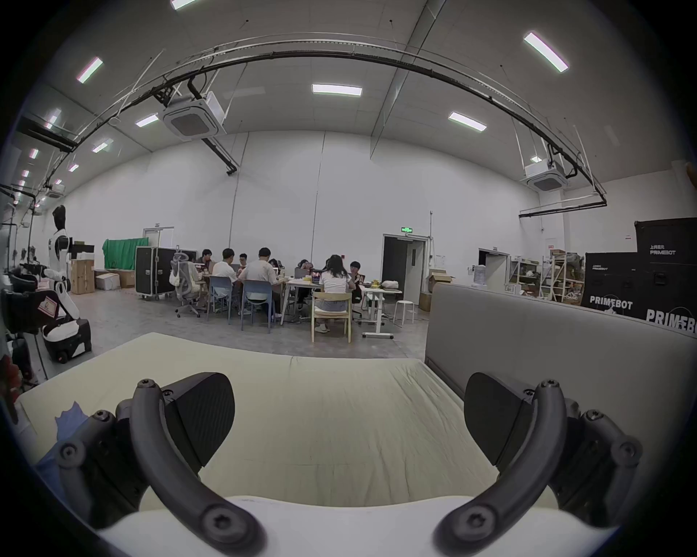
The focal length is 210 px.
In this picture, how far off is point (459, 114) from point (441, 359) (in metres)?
6.183

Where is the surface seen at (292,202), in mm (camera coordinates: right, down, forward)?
(-1615, -2222, 5638)

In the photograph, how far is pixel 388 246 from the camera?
6.823 metres

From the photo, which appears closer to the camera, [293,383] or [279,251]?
[293,383]

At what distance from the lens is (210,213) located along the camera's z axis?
5.334m

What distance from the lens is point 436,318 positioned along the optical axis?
3.682 feet

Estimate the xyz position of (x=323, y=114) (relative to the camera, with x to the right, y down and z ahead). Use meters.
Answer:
(-0.717, -4.737, 4.695)

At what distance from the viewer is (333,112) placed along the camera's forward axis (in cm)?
461.8

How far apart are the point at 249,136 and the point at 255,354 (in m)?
7.172

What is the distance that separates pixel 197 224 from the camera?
17.382 feet

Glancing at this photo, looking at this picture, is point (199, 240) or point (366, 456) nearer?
point (366, 456)

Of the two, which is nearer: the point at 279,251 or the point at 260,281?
the point at 260,281

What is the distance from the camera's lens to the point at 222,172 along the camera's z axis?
5.277 m

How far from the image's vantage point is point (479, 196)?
636.1 centimetres

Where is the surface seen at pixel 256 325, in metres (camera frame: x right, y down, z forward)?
(-1.548, 0.781, 3.208)

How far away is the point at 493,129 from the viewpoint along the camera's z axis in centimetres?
405.2

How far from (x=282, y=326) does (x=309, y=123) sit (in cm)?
588.7

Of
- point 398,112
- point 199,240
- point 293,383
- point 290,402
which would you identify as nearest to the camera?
point 290,402

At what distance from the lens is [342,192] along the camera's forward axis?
19.002 ft

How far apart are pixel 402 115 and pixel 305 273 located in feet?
16.600

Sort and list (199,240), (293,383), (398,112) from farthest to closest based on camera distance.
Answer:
(199,240) → (398,112) → (293,383)

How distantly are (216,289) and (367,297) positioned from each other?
328.3 cm

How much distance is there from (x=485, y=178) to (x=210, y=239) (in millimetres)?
10083
